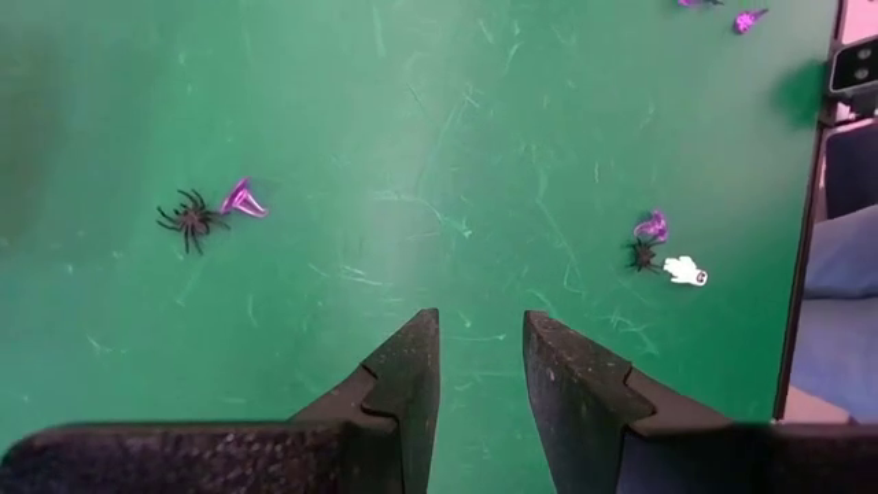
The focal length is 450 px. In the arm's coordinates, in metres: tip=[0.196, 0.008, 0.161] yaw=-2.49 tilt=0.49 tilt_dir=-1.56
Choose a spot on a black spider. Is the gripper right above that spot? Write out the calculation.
Black spider: at (641, 247)
Spot straight below the gripper: (376, 292)
Offset right in the picture ≈ 0.198 m
Offset up in the picture ≈ 0.030 m
Picture right, in the arm's axes = (cos(yaw), sin(yaw)) = (cos(-2.49), sin(-2.49)) = (-0.795, -0.606)
Picture up, in the arm's axes = (-sin(yaw), cos(yaw)) = (0.606, -0.795)
Move = offset right · picture right + offset up · picture up = 0.198 · (-0.795, -0.606) + 0.030 · (0.606, -0.795) = (-0.139, -0.144) m
Target = tip + move = (0.196, 0.008) + (-0.139, -0.144) = (0.057, -0.136) m
Distance to move = √((-0.139)² + (-0.144)²) = 0.200 m
Lined up (within 0.02 m)? 0.200 ≥ 0.02, so no
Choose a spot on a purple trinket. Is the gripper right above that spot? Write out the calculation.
Purple trinket: at (745, 25)
Spot straight below the gripper: (376, 292)
Offset right in the picture ≈ 0.305 m
Offset up in the picture ≈ 0.217 m
Picture right, in the arm's axes = (cos(yaw), sin(yaw)) = (cos(-2.49), sin(-2.49)) = (-0.795, -0.606)
Picture up, in the arm's axes = (-sin(yaw), cos(yaw)) = (0.606, -0.795)
Move = offset right · picture right + offset up · picture up = 0.305 · (-0.795, -0.606) + 0.217 · (0.606, -0.795) = (-0.111, -0.357) m
Target = tip + move = (0.196, 0.008) + (-0.111, -0.357) = (0.085, -0.349) m
Distance to move = √((-0.111)² + (-0.357)²) = 0.374 m
Lined up (within 0.02 m)? 0.374 ≥ 0.02, so no
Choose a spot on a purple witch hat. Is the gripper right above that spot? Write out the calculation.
Purple witch hat: at (239, 201)
Spot straight below the gripper: (376, 292)
Offset right in the picture ≈ -0.077 m
Offset up in the picture ≈ 0.052 m
Picture right, in the arm's axes = (cos(yaw), sin(yaw)) = (cos(-2.49), sin(-2.49)) = (-0.795, -0.606)
Picture up, in the arm's axes = (-sin(yaw), cos(yaw)) = (0.606, -0.795)
Move = offset right · picture right + offset up · picture up = -0.077 · (-0.795, -0.606) + 0.052 · (0.606, -0.795) = (0.093, 0.005) m
Target = tip + move = (0.196, 0.008) + (0.093, 0.005) = (0.289, 0.013) m
Distance to move = √(0.093² + 0.005²) = 0.093 m
Lined up (within 0.02 m)? 0.093 ≥ 0.02, so no
